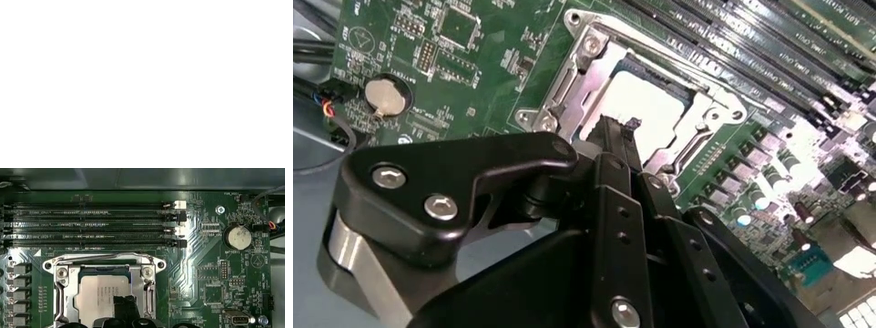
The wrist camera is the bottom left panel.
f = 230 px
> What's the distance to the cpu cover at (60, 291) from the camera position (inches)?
about 7.3 inches
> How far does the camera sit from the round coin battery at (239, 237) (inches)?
about 7.5 inches
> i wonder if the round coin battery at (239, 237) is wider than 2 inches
no
